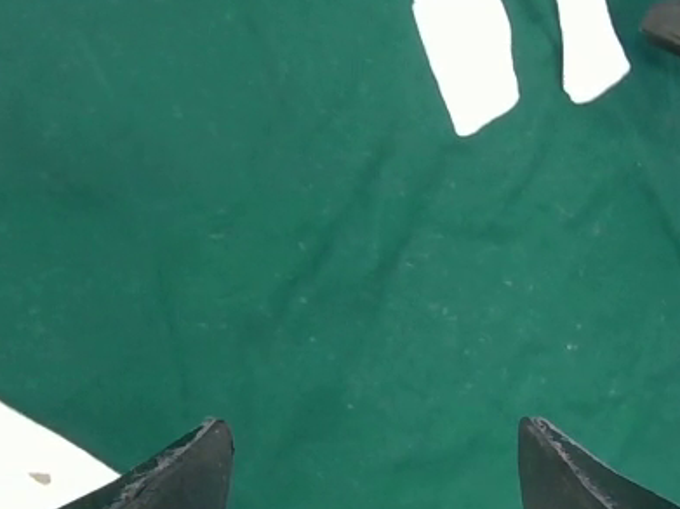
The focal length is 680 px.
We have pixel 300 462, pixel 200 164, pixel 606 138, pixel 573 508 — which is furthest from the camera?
pixel 606 138

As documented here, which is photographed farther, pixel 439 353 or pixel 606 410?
pixel 606 410

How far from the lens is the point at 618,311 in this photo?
1.330 ft

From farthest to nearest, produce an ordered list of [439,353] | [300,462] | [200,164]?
[439,353] > [300,462] > [200,164]

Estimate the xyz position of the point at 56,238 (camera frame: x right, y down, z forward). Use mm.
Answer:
(-101, -5, 254)

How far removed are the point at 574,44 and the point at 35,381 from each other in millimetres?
309

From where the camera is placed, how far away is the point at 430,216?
0.33 metres

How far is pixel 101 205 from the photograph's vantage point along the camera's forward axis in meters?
0.26

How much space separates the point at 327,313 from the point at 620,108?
0.22 m

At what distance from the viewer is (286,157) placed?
11.66 inches

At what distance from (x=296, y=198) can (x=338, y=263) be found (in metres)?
0.03

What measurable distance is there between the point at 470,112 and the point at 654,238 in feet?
0.55

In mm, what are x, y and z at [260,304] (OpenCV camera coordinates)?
(-33, 22, 292)

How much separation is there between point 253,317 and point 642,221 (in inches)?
10.30

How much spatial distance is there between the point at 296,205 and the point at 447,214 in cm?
8.2

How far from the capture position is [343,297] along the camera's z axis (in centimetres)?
31.1

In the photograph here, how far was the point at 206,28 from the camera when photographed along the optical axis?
0.28 meters

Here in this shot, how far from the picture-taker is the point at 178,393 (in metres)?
0.28

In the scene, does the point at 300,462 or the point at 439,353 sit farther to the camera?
the point at 439,353

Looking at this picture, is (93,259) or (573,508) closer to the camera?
(573,508)

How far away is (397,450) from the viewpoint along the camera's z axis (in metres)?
0.33

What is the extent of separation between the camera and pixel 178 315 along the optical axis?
27.6 cm

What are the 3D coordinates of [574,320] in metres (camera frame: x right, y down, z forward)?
(0.138, 0.039, 0.386)
